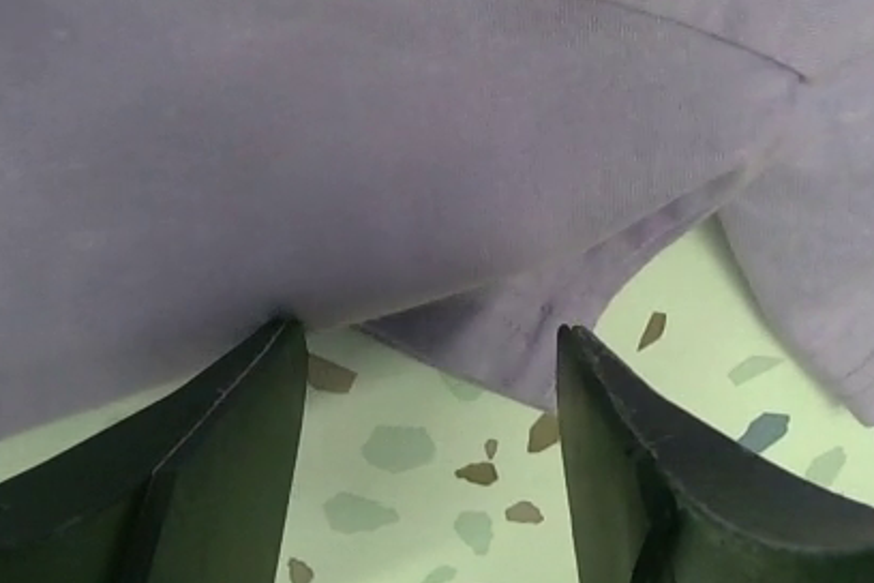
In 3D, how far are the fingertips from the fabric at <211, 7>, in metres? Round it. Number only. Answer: 0.07
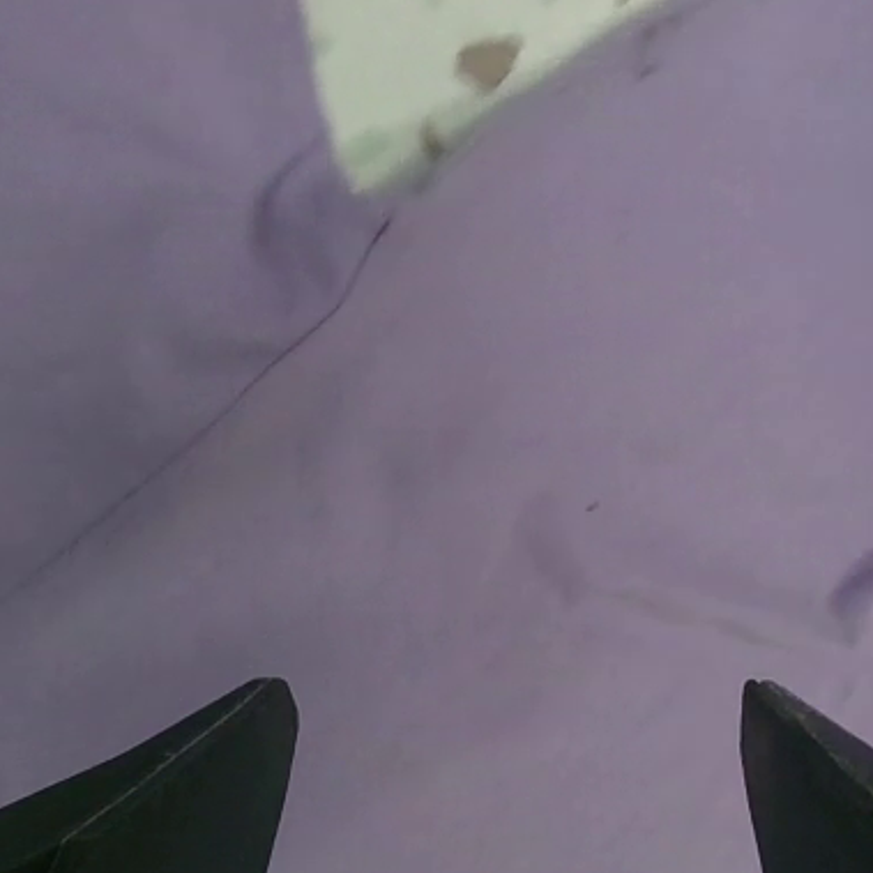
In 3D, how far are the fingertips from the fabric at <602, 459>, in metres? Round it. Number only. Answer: 0.14
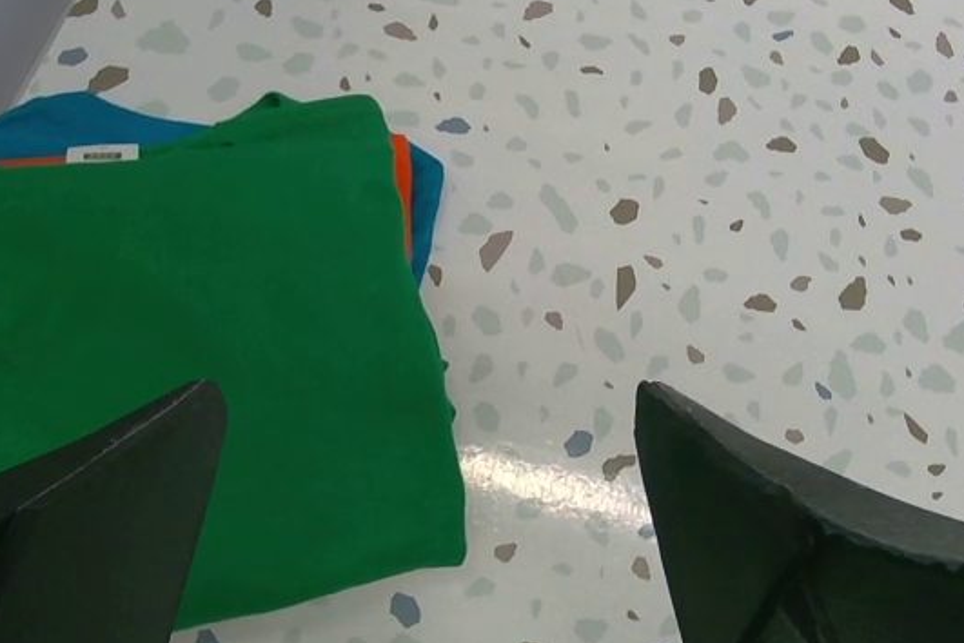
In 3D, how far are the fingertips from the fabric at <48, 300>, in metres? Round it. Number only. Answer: 0.20
